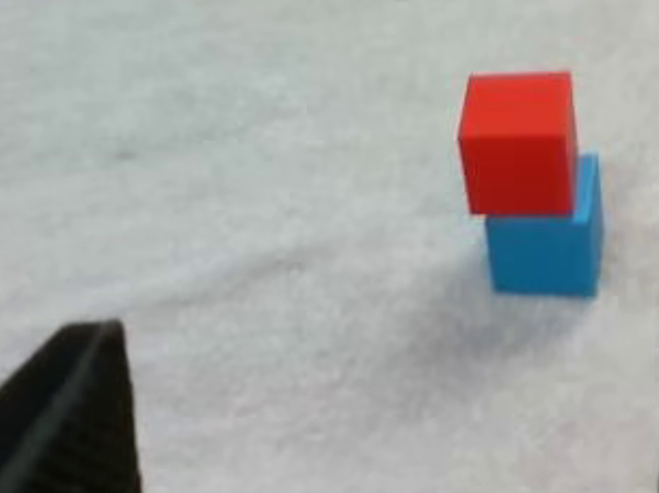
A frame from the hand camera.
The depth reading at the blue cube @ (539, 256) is 0.499 meters.
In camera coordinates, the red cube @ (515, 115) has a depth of 0.477 meters.
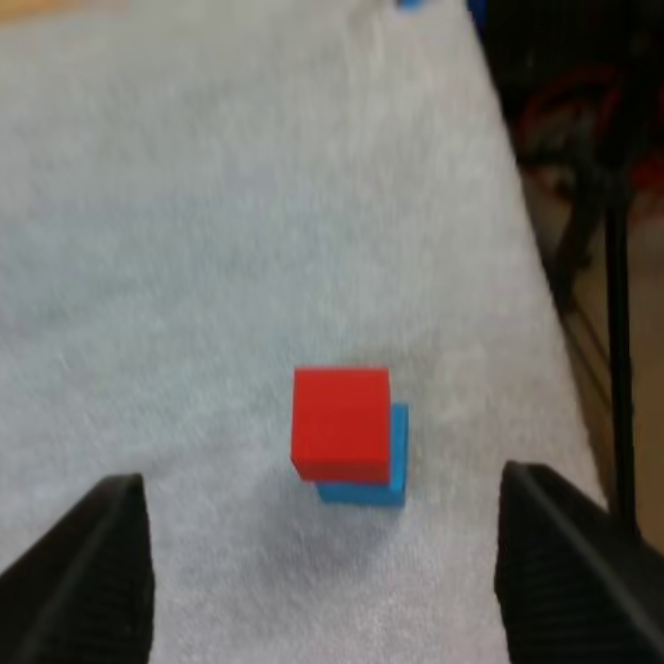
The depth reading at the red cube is 0.344 meters.
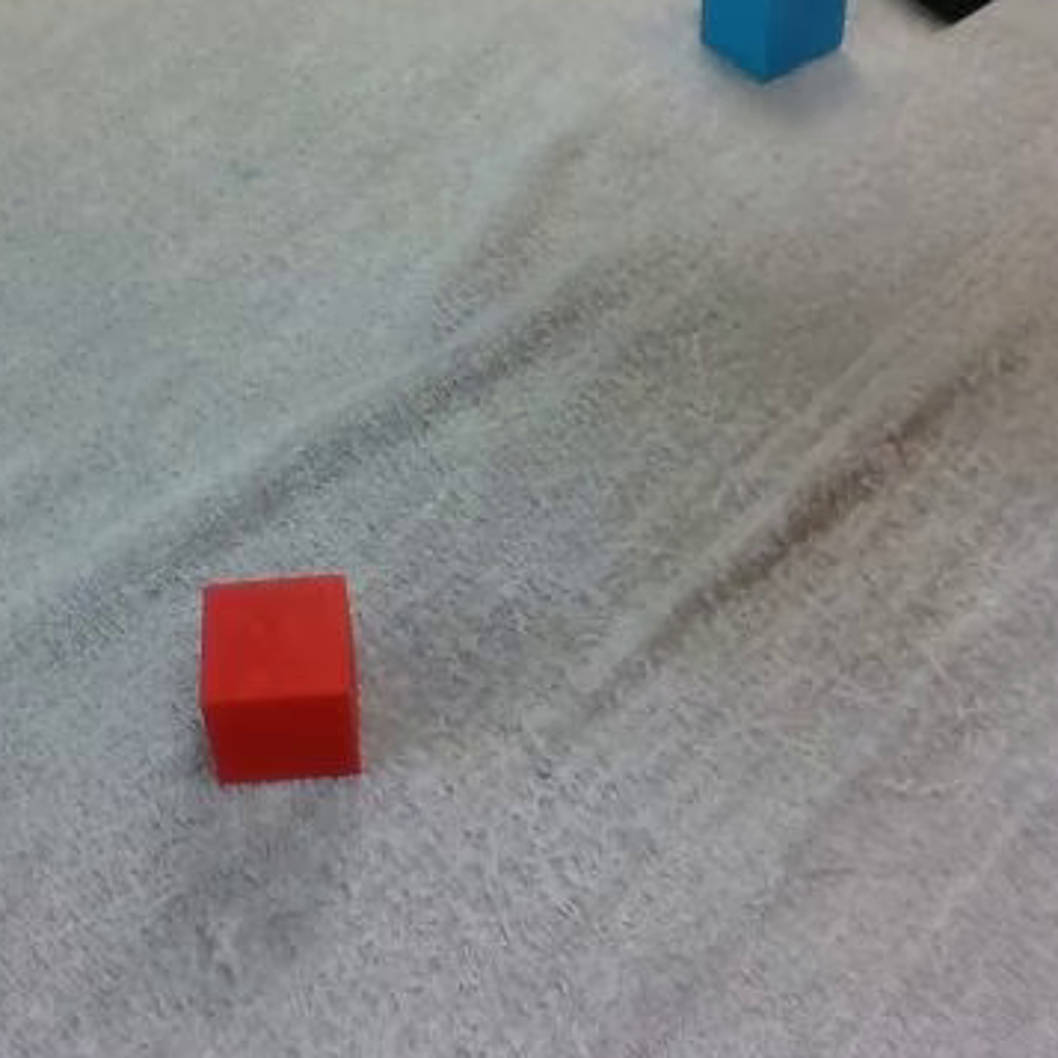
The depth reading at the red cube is 0.475 meters.
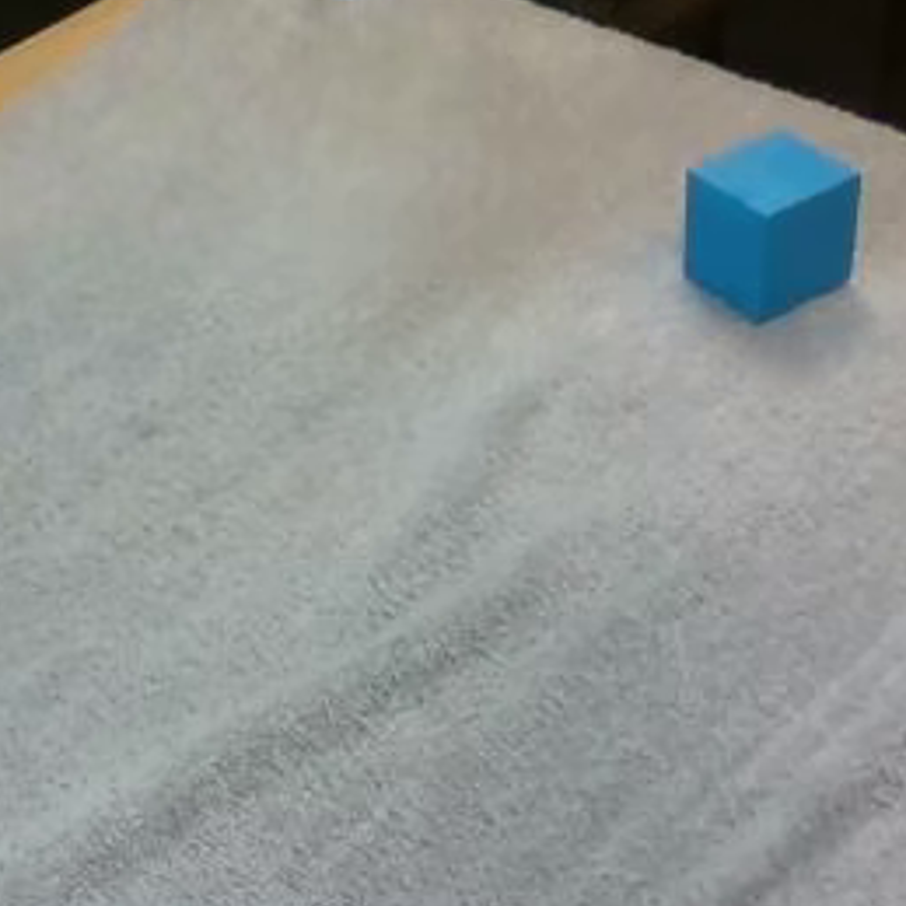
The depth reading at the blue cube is 0.669 meters.
